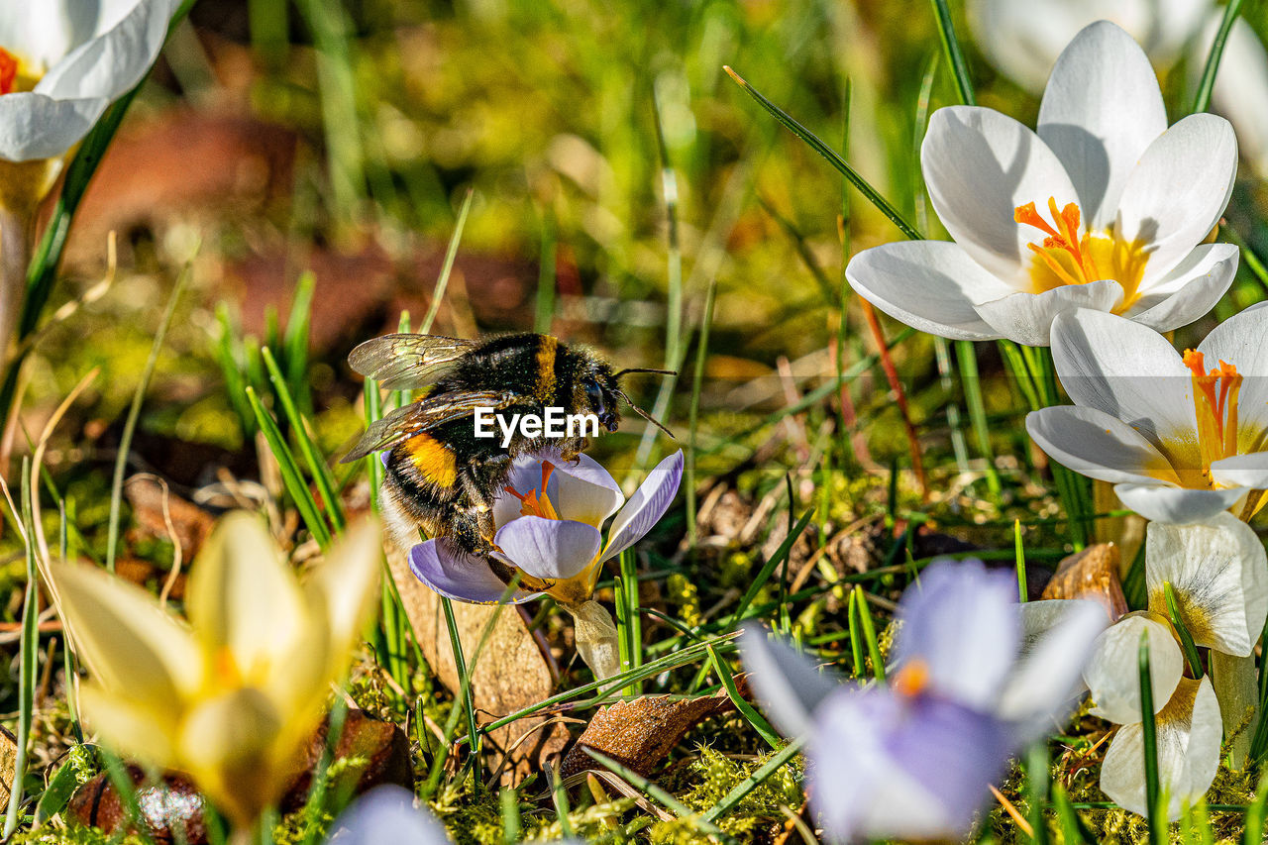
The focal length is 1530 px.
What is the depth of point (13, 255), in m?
0.171
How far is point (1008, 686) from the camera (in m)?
0.111
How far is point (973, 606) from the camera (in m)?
0.110
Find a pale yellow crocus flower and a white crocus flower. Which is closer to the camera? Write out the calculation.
Pale yellow crocus flower: at (222, 660), depth ≈ 10.7 cm
White crocus flower: at (1067, 208), depth ≈ 14.7 cm
Compare the depths: 10.7 < 14.7
Answer: pale yellow crocus flower
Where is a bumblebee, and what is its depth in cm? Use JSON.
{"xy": [447, 423], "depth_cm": 14.0}
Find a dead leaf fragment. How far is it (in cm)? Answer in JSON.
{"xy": [493, 670], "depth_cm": 14.9}
